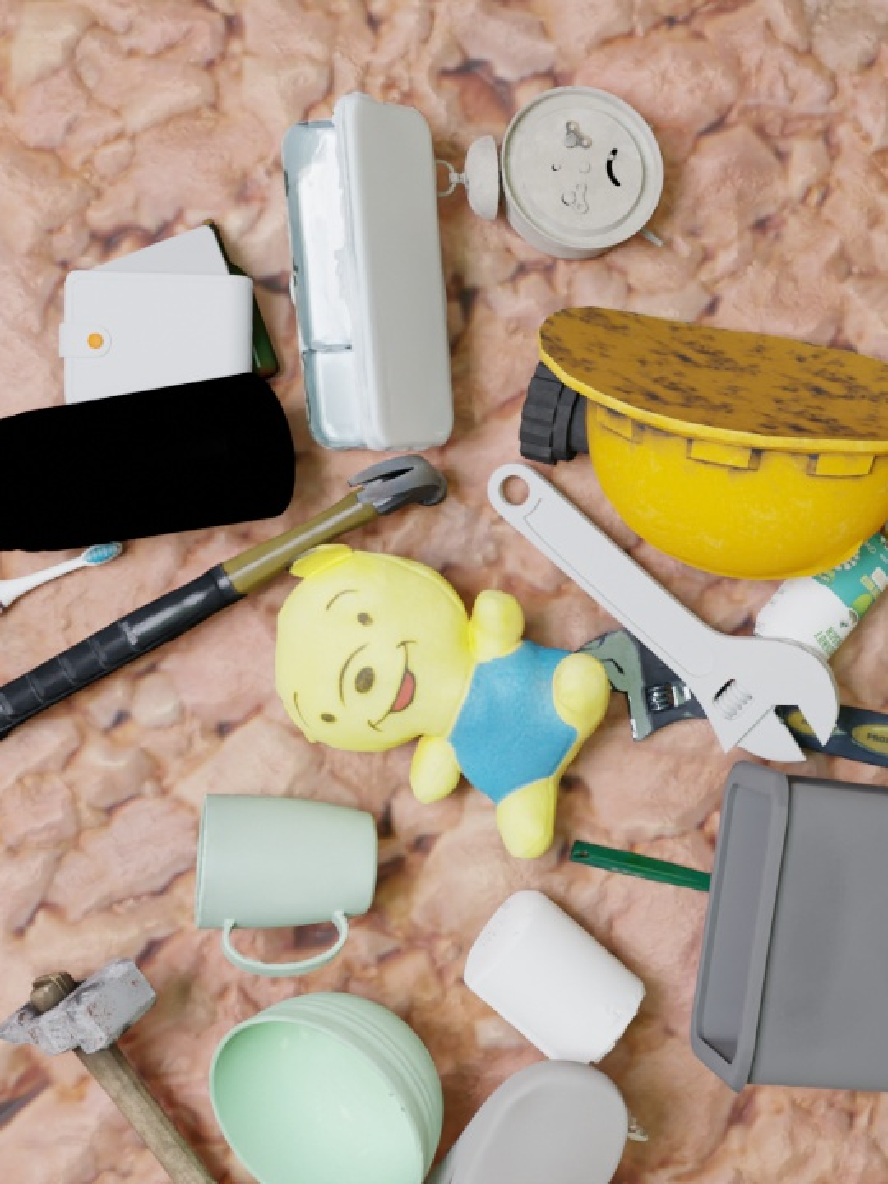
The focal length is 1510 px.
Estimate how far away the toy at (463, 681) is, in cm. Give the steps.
Edge pixels: (291, 567), (590, 736)
Actual size parallel to the image plane ~ 21.4 cm
Size in pixels = sqrt((590 - 291)**2 + (736 - 567)**2) = 343 px
Distance from the camera = focal length * actual size / size in pixels = 1510 * 21.4 / 343 = 94.2 cm
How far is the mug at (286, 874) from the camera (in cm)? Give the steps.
Edge pixels: (195, 886), (375, 886)
Actual size parallel to the image plane ~ 11.1 cm
Size in pixels = 375 - 195 = 180 px
Distance from the camera = focal length * actual size / size in pixels = 1510 * 11.1 / 180 = 93.1 cm
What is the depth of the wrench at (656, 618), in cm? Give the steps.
Edge pixels: (488, 497), (835, 727)
Actual size parallel to the image plane ~ 26.7 cm
Size in pixels = sqrt((835 - 488)**2 + (727 - 497)**2) = 416 px
Distance from the camera = focal length * actual size / size in pixels = 1510 * 26.7 / 416 = 96.9 cm
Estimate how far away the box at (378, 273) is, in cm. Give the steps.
Edge pixels: (356, 92), (381, 450)
Actual size parallel to the image plane ~ 21.3 cm
Size in pixels = sqrt((381 - 356)**2 + (450 - 92)**2) = 359 px
Distance from the camera = focal length * actual size / size in pixels = 1510 * 21.3 / 359 = 89.6 cm
